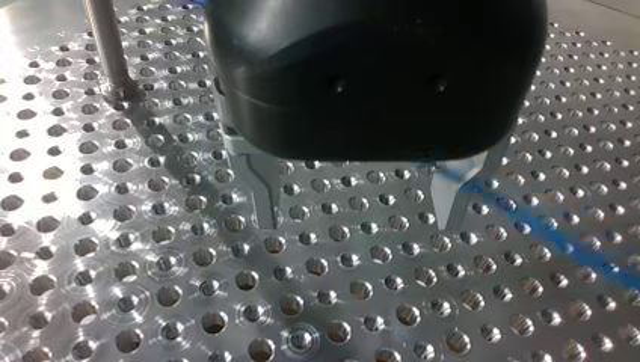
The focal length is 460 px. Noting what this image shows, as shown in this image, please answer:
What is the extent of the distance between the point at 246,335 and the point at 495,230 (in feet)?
0.398

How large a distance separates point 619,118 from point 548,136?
0.184 feet

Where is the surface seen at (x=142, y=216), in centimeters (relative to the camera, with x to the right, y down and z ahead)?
(-7.6, 0.9, 19.2)

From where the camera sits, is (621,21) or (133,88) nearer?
(133,88)

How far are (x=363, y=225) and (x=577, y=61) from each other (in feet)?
0.735

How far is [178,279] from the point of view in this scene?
0.175 m

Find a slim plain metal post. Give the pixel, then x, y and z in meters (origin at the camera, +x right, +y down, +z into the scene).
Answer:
(106, 46), at (-0.103, -0.070, 0.216)

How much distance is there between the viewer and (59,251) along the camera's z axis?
177 millimetres

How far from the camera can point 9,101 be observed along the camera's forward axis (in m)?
0.227

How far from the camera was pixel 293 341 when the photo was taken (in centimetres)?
16.4

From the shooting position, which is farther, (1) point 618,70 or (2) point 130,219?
(1) point 618,70

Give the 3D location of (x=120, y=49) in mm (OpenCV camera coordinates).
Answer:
(-99, -71, 222)

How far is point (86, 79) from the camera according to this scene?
247 mm

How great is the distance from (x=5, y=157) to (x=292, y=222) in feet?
0.429

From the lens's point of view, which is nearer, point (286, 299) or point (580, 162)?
point (286, 299)

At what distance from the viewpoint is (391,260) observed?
0.192 metres

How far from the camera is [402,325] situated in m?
0.173

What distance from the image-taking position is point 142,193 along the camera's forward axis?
0.200 m
